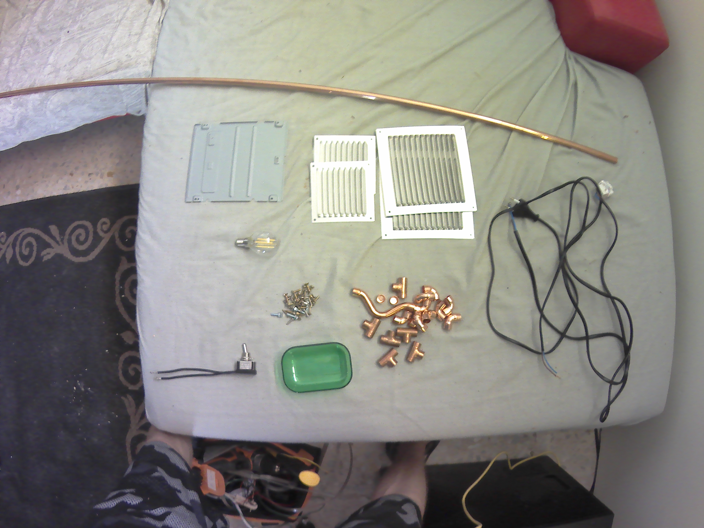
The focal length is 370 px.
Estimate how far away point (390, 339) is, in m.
0.626
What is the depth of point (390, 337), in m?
0.626
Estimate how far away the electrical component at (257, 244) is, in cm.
65.3
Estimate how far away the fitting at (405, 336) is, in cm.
65.0
